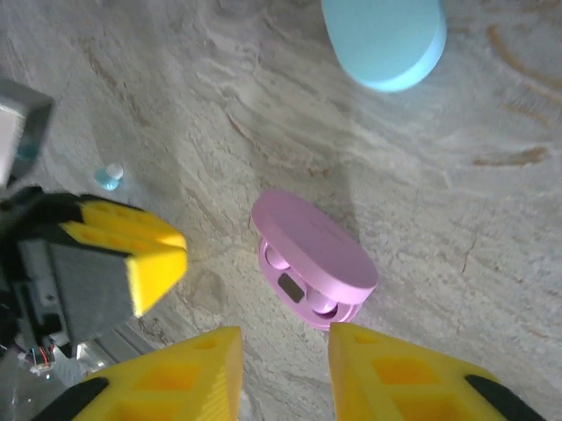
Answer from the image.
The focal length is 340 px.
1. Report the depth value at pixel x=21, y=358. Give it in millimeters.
Its depth is about 429 mm.
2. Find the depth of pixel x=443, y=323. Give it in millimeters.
About 146 mm.
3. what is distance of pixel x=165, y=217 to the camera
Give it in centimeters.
It's about 24.6 cm away.
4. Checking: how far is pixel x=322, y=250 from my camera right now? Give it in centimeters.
The depth is 13.2 cm.
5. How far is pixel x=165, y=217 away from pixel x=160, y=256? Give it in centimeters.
The distance is about 6.9 cm.
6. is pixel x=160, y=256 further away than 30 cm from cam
No
